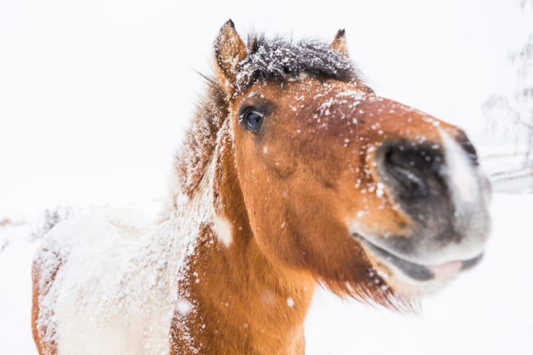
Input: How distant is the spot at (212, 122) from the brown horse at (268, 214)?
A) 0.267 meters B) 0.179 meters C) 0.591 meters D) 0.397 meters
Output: D
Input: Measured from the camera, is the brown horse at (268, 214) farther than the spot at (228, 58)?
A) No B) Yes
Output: A
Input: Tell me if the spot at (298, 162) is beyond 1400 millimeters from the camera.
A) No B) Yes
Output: A
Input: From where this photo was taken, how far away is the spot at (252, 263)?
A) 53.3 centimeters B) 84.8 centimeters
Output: B
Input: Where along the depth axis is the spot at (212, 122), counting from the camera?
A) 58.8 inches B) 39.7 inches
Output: B
